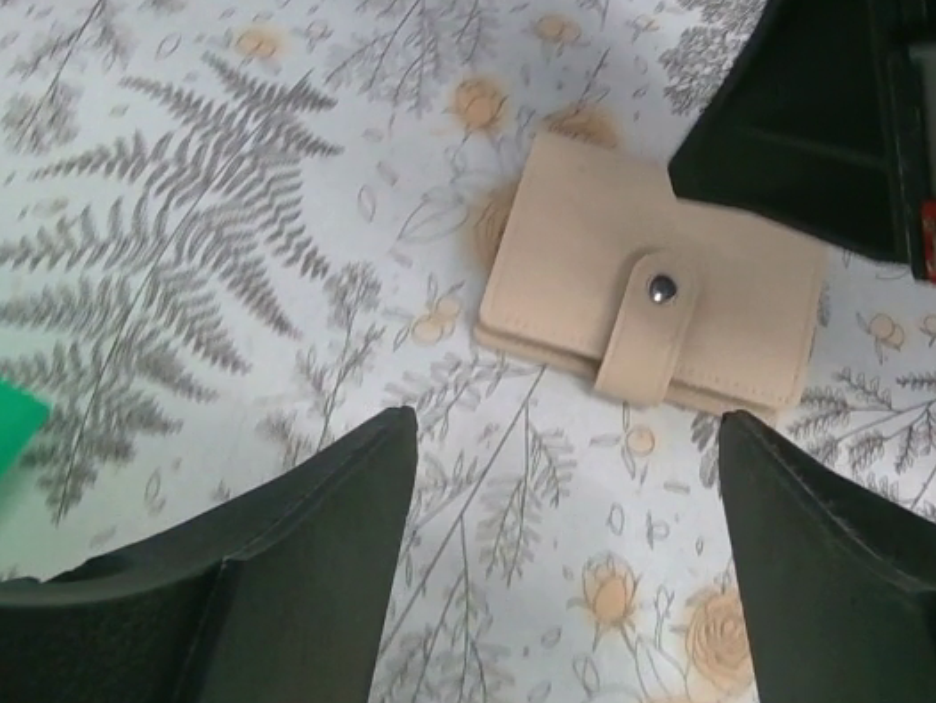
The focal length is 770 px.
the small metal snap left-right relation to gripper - Right
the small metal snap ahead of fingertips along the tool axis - 82 mm
